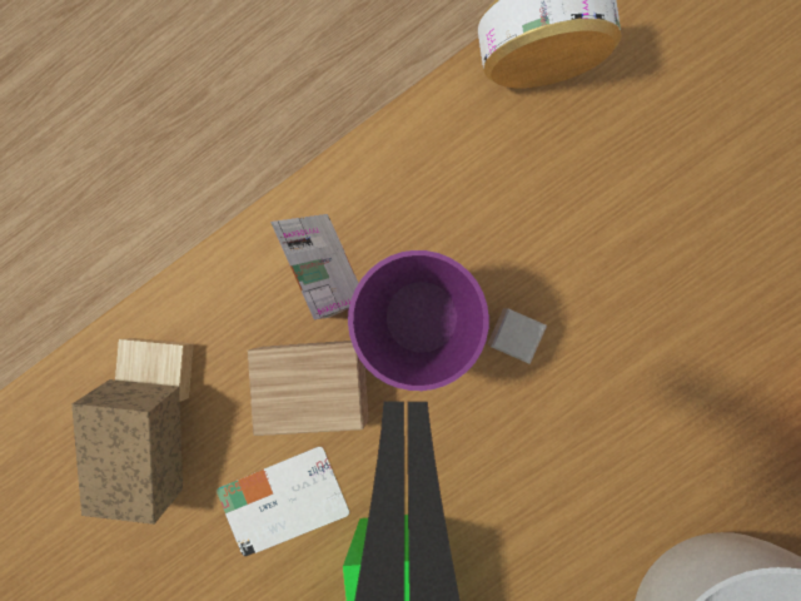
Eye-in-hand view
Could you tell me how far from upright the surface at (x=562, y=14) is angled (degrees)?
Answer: 89
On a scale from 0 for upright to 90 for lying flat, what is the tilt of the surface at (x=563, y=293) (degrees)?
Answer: 90
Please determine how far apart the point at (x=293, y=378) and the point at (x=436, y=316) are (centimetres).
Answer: 11
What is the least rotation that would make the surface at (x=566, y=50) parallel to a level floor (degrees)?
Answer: 90
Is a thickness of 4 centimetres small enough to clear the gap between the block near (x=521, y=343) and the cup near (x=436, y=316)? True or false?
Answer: false
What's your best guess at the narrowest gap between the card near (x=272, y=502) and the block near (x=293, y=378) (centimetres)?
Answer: 2
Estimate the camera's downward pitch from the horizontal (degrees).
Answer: 86
